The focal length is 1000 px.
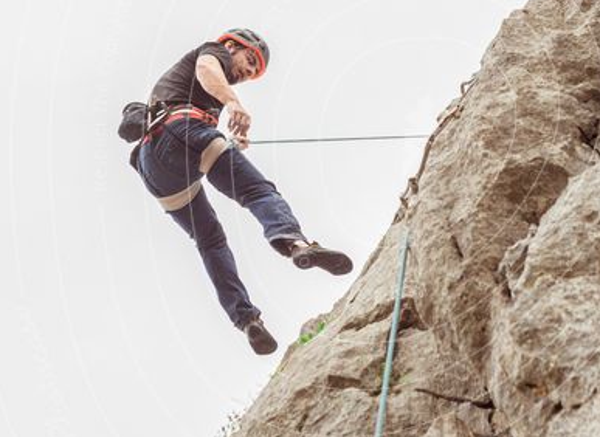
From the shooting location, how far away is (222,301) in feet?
32.1

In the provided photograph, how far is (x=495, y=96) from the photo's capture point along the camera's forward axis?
706 cm

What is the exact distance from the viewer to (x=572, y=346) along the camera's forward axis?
198 inches

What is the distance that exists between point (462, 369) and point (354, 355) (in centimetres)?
103

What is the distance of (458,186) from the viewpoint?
266 inches

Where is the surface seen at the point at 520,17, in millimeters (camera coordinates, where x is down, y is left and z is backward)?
(-1594, -1741, -7770)

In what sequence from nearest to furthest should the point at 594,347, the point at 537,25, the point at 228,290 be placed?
the point at 594,347
the point at 537,25
the point at 228,290

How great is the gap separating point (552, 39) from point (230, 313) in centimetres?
415

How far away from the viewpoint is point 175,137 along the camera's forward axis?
9838mm

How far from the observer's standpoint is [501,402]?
17.9ft

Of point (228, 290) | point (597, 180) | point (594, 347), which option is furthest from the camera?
point (228, 290)

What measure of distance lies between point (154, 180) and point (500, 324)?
514 centimetres

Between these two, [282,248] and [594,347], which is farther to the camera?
[282,248]

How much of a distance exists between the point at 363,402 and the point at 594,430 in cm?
226

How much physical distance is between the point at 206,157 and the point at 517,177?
3937 mm

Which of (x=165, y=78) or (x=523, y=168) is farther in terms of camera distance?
(x=165, y=78)

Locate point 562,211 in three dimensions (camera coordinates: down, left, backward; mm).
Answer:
(-38, -1536, -5770)

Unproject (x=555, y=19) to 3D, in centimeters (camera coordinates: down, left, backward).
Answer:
(-158, -202, -773)

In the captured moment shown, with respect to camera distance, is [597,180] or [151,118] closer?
[597,180]

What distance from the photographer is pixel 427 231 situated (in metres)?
6.69

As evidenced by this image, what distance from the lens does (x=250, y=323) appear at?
959 cm

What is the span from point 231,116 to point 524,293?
4429mm

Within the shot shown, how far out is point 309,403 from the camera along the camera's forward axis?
23.0 ft
